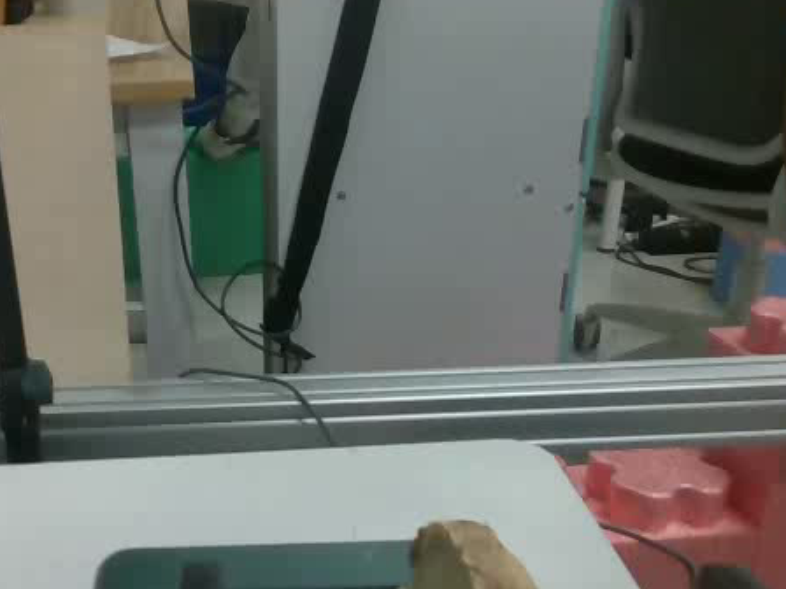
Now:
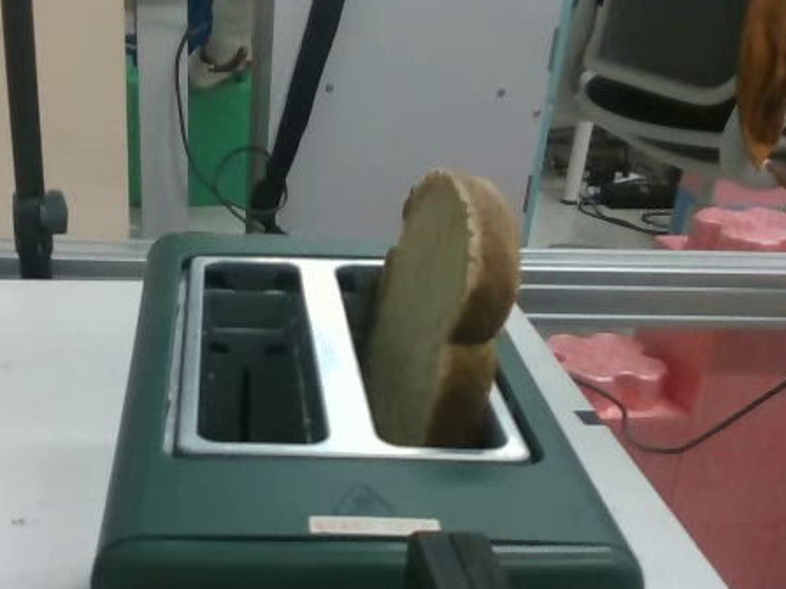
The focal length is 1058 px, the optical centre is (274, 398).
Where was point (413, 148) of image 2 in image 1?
[435, 252]
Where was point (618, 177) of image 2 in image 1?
[656, 221]
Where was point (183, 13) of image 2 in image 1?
[179, 130]
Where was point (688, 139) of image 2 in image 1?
[732, 201]
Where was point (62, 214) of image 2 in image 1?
[46, 386]
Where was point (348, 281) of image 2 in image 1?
out of view
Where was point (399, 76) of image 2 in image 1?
[416, 179]
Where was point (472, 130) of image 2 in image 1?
[499, 230]
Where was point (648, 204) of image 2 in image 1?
[690, 248]
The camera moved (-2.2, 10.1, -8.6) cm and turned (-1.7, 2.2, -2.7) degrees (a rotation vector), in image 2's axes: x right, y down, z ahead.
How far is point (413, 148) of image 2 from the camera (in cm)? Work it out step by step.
Same point in image 1: (435, 252)
Lens distortion: small
With the camera's turn undone = (435, 252) rotated by (1.7, -2.2, 2.7) degrees = (402, 228)
Parallax in y = 228 - 148 = 80 px
Pixels from centre = 228 - 398 = -170 px
Depth = (focal length × move down - pixels from centre × move ahead) / parallax = (1058 × 10.1 - (-170) × (-8.6)) / 80 = (10685.8 - 1462) / 80 = 9223.8 / 80 = 115.3 cm
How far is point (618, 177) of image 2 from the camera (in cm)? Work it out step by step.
Same point in image 1: (656, 221)
Lens distortion: small
With the camera's turn undone = (656, 221) rotated by (1.7, -2.2, 2.7) degrees = (621, 208)
Parallax in y = 208 - 177 = 31 px
Pixels from centre = 208 - 398 = -190 px
Depth = (focal length × move down - pixels from centre × move ahead) / parallax = (1058 × 10.1 - (-190) × (-8.6)) / 31 = (10685.8 - 1634) / 31 = 9051.8 / 31 = 292.0 cm
